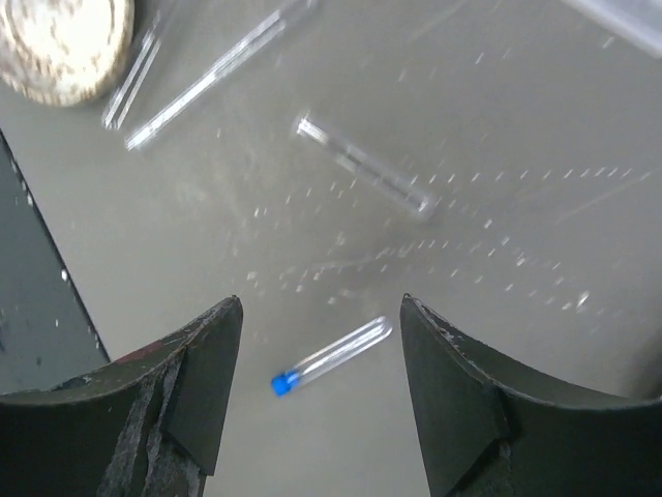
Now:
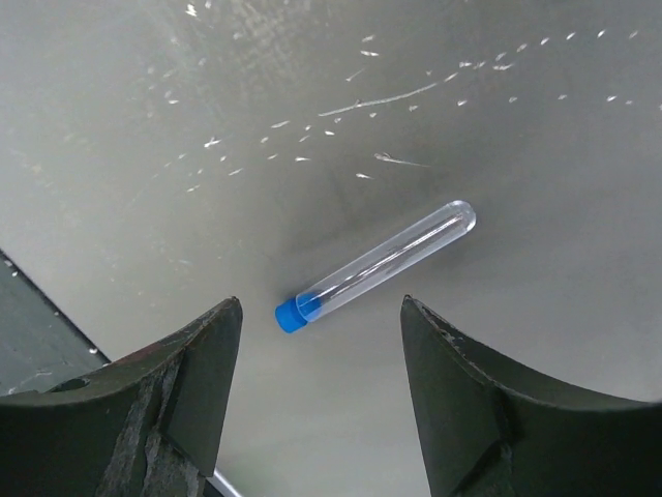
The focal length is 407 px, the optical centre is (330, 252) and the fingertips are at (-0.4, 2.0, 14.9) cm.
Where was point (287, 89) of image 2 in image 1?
[297, 254]
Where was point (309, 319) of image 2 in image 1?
[293, 386]
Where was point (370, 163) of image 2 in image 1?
[336, 295]
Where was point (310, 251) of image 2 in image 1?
[298, 343]
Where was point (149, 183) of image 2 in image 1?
[210, 294]
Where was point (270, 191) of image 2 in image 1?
[279, 305]
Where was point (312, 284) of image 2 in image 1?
[296, 364]
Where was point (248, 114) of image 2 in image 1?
[274, 263]
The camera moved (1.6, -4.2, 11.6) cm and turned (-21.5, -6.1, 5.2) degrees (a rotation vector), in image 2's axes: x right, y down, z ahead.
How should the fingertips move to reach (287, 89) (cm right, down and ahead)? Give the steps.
Same point in image 1: (297, 254)
Lens distortion: small
With the camera's turn undone = (297, 254) rotated by (21.5, 6.1, -5.2) degrees = (333, 96)
Shift in x = 333 - 287 = 46 px
Pixels from centre = 333 - 330 = 3 px
Depth = (focal length × move right - pixels from centre × move ahead) / shift = (407 × 1.6 - 3 × 11.6) / 46 = (651.2 - 34.8) / 46 = 616.4 / 46 = 13.4 cm
Right of the camera = (x - centre x) × depth / focal length = (287 - 330) × 13.4 / 407 = -1.4 cm
Down from the camera = (y - centre y) × depth / focal length = (89 - 252) × 13.4 / 407 = -5.4 cm
From the fingertips = (right, down, depth) - fingertips = (-1.4, -5.4, 13.4) - (-0.4, 2.0, 14.9) = (-1.0, -7.4, -1.5) cm
Between the fingers? no
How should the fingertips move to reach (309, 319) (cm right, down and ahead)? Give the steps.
Same point in image 1: (293, 386)
Lens distortion: small
With the camera's turn undone = (293, 386) rotated by (21.5, 6.1, -5.2) degrees = (342, 229)
Shift in y = 229 - 319 = -90 px
Pixels from centre = 229 - 252 = -23 px
Depth = (focal length × move down - pixels from centre × move ahead) / shift = (407 × (-4.2) - (-23) × 11.6) / (-90) = (-1709.4 - (-266.8)) / (-90) = -1442.6 / (-90) = 16.0 cm
Right of the camera = (x - centre x) × depth / focal length = (309 - 330) × 16.0 / 407 = -0.8 cm
Down from the camera = (y - centre y) × depth / focal length = (319 - 252) × 16.0 / 407 = 2.6 cm
From the fingertips = (right, down, depth) - fingertips = (-0.8, 2.6, 16.0) - (-0.4, 2.0, 14.9) = (-0.4, 0.6, 1.1) cm
Between the fingers? maybe
